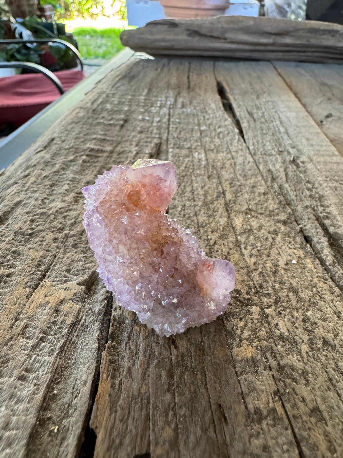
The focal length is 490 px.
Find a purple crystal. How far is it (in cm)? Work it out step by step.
Pixel: (152, 250)
Edge pixels: (105, 171), (197, 325)
Apparent span = √((197 - 105)² + (325 - 171)²) = 179 px
Real span ≈ 4.2 cm
Distance from the camera = focal length × real span / apparent span = 490 × 4.2 / 179 = 11.5 cm
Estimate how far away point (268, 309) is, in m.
0.121
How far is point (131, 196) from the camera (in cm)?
11.5
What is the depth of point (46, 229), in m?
0.138
